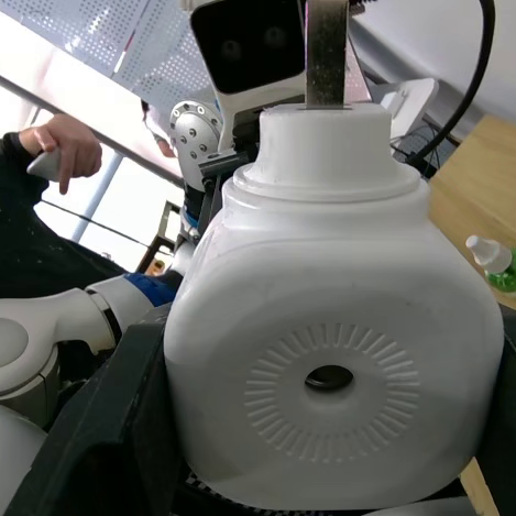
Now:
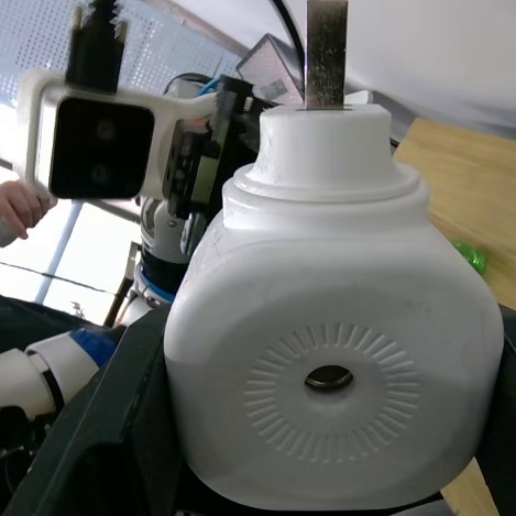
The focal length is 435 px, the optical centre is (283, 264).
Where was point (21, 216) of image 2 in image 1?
[76, 165]
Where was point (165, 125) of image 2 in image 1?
hidden
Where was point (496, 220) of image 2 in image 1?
out of view
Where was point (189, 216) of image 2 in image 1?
hidden
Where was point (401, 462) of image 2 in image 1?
on the gripper
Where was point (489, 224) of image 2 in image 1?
out of view
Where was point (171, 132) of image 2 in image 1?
hidden
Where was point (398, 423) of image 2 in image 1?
on the gripper
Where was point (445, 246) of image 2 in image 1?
on the gripper
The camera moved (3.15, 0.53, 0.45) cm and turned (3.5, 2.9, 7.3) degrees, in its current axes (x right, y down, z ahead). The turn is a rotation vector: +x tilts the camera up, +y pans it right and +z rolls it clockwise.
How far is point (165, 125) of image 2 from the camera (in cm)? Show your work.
In image 1: hidden, so can't triangulate
Depth by eye: about 18.0 cm
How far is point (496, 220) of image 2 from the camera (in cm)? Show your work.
In image 1: out of view, so can't triangulate
Depth by eye: about 40.4 cm
